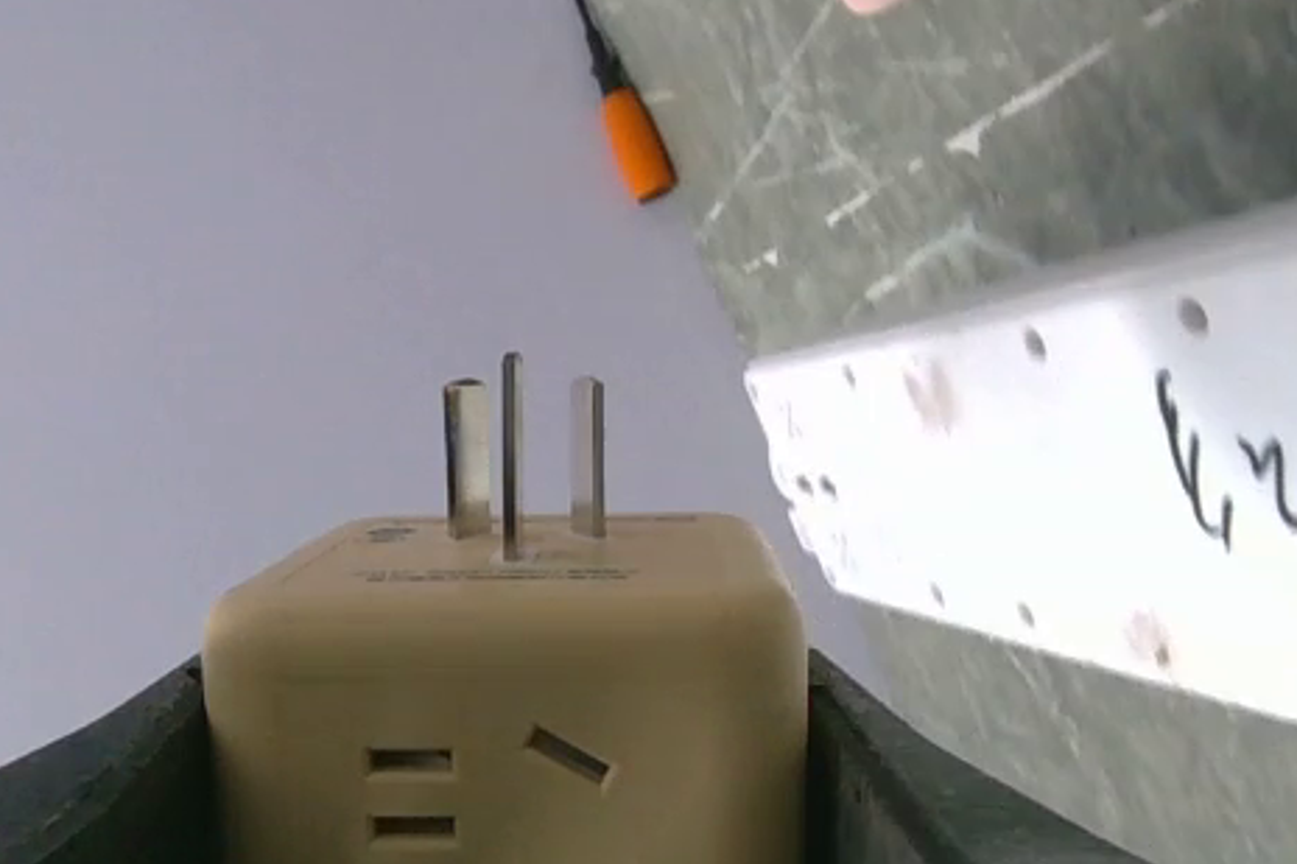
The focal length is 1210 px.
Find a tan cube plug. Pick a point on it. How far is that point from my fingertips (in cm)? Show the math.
Where the fingertips would meet: at (537, 661), depth ≈ 14.9 cm
Tan cube plug: at (504, 700), depth ≈ 10.8 cm
Ahead = object depth − fingertip depth = 10.8 − 14.9 = -4.1 cm
Right of the fingertips ≈ -0.1 cm
Down from the fingertips ≈ -0.1 cm
Distance = √(ahead² + right² + down²) = √((-4.1)² + (-0.1)² + (-0.1)²) = 4.1 cm
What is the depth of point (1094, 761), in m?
0.57
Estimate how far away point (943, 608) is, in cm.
30.4
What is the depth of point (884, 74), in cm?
48.7
